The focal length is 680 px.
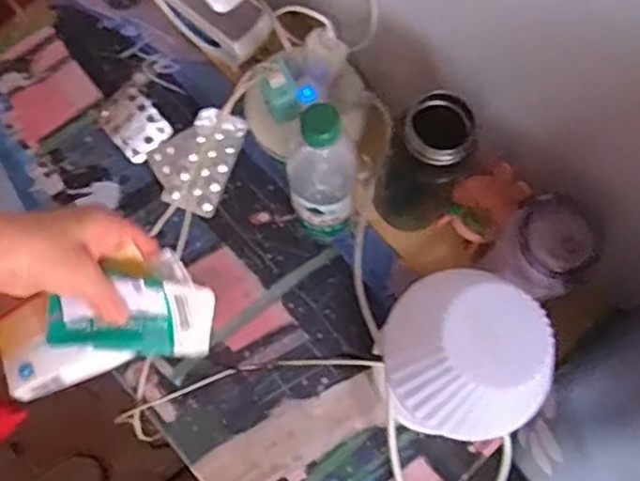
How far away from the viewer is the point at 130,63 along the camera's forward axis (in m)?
0.792

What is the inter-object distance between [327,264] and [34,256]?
13.18 inches

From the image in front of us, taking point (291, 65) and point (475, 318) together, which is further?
point (291, 65)

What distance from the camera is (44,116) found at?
0.770 metres

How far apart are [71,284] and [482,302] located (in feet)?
0.959

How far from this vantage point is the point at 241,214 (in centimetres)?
74.4

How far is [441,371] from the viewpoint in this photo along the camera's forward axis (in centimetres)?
48.9

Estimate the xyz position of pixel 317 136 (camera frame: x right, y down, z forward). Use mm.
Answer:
(-2, -80, 523)

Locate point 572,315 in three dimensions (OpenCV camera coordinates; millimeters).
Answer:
(271, 80, 731)

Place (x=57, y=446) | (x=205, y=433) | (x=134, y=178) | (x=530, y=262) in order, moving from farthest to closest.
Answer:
(x=57, y=446) > (x=134, y=178) > (x=205, y=433) > (x=530, y=262)

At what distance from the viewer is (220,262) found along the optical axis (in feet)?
2.386

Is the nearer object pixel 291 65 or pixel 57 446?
pixel 291 65

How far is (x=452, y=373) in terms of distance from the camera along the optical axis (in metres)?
0.482

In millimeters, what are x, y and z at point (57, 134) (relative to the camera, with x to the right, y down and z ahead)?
(-293, -118, 760)

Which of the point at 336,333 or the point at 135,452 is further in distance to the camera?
the point at 135,452

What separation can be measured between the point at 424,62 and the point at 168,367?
0.399 m

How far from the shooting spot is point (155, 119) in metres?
0.752

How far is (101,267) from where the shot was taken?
1.671 feet

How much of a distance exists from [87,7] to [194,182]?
0.899 feet

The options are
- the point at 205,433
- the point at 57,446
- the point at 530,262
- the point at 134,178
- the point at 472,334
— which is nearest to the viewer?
the point at 472,334

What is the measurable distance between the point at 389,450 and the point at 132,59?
0.518 metres

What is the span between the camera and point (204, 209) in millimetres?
739

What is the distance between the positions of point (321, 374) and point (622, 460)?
0.289m
